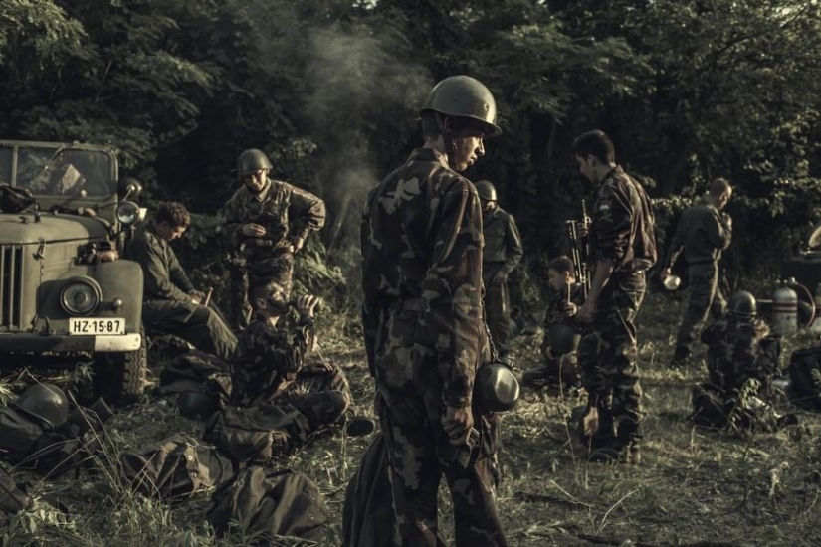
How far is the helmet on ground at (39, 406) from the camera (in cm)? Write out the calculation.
Endpoints: (22, 392), (68, 416)
True size ~ 26.6 cm
Size in the image = sqrt((68 - 22)**2 + (416 - 392)**2) = 52 px
Focal length ~ 1030 px
Depth = focal length * true size / size in the image = 1030 * 26.6 / 52 = 526.9 cm
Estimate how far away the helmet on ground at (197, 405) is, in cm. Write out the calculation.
Endpoints: (178, 403), (220, 408)
True size ~ 26.6 cm
Size in the image = sqrt((220 - 178)**2 + (408 - 403)**2) = 42 px
Depth = focal length * true size / size in the image = 1030 * 26.6 / 42 = 652.3 cm
